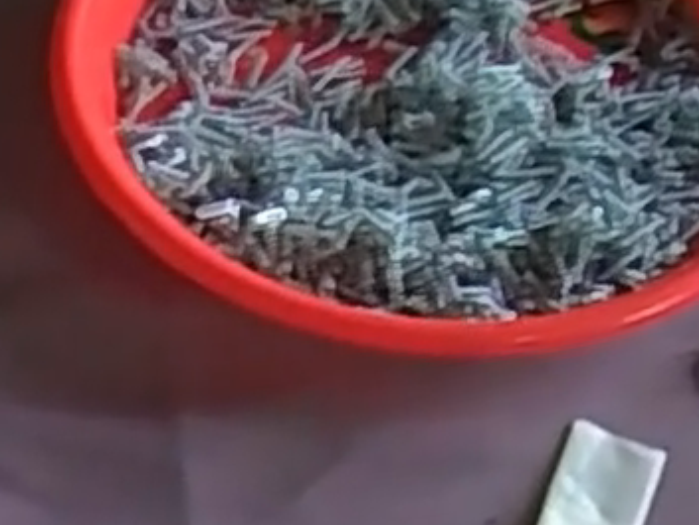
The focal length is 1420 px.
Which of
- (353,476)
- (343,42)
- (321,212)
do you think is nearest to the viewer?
(353,476)

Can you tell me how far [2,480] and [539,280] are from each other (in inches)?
6.25

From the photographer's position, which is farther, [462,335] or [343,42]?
[343,42]

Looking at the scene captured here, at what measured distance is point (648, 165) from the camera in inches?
17.13

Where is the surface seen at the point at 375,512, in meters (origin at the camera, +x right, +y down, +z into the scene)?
(0.007, 0.066, 0.374)

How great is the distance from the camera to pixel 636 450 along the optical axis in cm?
39.1

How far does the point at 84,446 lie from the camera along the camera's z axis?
0.385 m

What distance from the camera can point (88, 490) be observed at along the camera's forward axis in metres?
0.378

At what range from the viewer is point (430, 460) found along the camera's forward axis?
0.384 metres

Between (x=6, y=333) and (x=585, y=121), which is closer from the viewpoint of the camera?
(x=6, y=333)

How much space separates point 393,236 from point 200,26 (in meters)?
0.118

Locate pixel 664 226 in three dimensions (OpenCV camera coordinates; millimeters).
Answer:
(92, -10, 417)

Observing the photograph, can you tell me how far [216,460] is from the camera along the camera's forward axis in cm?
38.2

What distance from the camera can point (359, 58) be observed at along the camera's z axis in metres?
0.474

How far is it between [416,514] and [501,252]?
84 millimetres

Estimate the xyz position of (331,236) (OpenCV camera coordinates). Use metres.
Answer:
(-0.005, -0.008, 0.418)

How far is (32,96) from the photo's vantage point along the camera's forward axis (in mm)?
449

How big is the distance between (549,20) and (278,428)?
0.185m

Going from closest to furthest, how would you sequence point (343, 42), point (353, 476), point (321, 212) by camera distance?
point (353, 476), point (321, 212), point (343, 42)

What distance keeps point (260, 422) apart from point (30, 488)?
0.063 m

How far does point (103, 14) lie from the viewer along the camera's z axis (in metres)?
0.461

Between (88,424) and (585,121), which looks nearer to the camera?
(88,424)

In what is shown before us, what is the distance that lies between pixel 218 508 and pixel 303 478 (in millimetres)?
24
